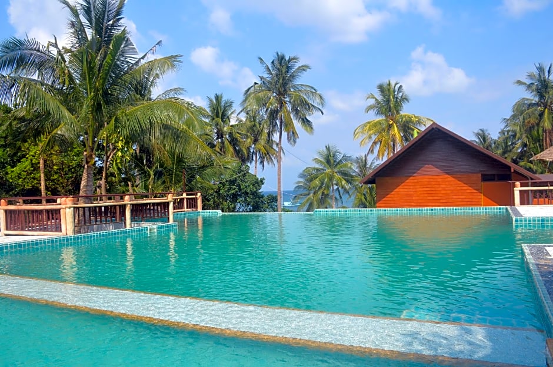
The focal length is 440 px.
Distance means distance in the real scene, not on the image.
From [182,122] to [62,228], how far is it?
14.1 feet

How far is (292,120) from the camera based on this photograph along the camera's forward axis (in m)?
27.7

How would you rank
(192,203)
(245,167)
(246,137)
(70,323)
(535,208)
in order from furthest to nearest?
1. (246,137)
2. (245,167)
3. (192,203)
4. (535,208)
5. (70,323)

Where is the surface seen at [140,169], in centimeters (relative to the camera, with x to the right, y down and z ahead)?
(-574, -57, 1877)

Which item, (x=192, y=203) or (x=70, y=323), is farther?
(x=192, y=203)

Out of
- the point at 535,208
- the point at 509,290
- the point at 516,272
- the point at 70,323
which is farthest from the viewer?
the point at 535,208

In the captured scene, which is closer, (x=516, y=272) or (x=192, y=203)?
(x=516, y=272)

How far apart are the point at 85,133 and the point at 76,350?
10.2m

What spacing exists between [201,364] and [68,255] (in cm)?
642

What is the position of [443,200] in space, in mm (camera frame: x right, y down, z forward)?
(7597, 777, 20203)

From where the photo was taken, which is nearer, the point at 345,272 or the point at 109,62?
the point at 345,272

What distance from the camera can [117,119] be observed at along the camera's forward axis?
1180 centimetres

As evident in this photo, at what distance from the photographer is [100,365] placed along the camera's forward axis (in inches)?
130

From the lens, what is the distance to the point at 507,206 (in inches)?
672

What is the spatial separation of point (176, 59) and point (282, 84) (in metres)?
14.2

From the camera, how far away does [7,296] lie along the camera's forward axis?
17.0 feet

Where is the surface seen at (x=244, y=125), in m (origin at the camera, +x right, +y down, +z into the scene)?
(-2.21, -4.02, 30.58)

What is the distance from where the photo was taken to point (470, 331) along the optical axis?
3.55 metres

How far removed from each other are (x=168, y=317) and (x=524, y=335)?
3023 mm

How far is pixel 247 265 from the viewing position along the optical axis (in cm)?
720

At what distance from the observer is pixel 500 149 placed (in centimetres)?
3816

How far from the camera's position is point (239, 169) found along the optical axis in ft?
79.5

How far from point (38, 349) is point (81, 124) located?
9.16 metres
